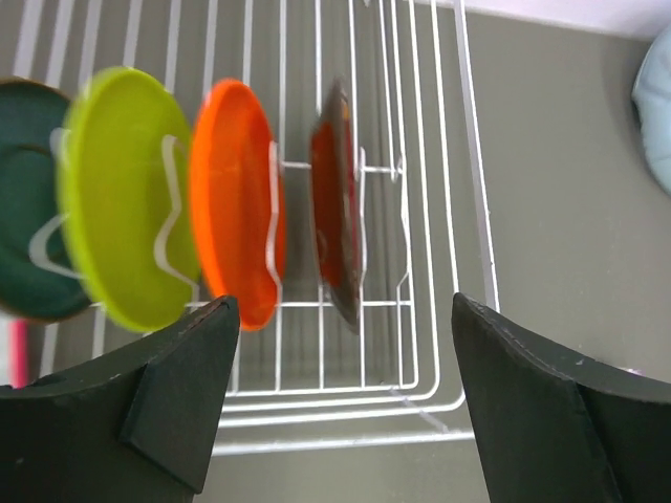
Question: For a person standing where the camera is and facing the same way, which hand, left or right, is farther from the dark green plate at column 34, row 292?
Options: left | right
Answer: right

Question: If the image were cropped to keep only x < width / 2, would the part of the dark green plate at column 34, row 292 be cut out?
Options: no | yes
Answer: no

